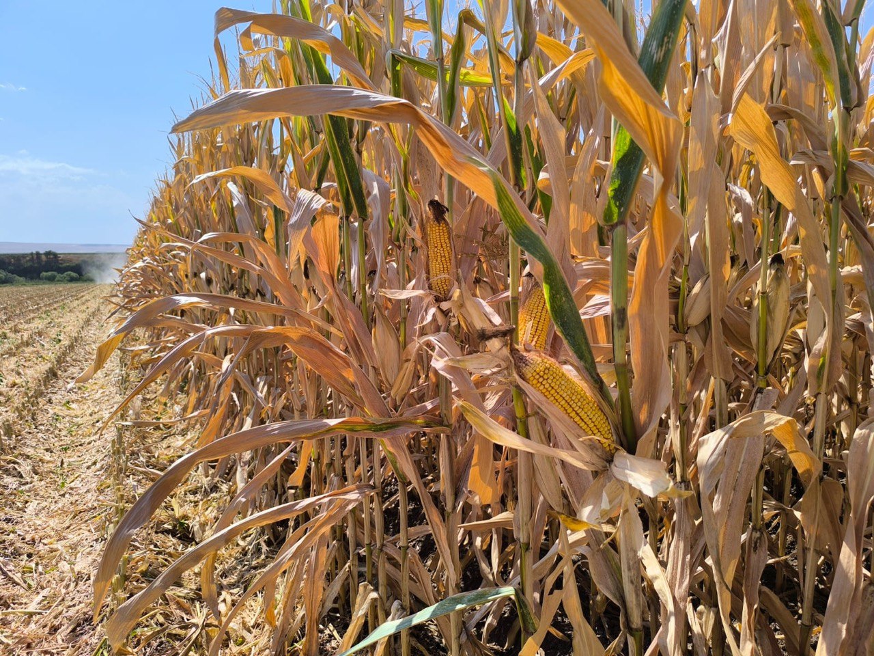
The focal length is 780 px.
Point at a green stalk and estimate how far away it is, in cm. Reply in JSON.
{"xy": [763, 298], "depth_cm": 154.6}
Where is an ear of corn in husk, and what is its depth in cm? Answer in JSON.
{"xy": [773, 308], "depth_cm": 154.9}
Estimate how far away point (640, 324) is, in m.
1.23
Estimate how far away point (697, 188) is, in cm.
136.6
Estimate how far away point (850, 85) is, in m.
1.42
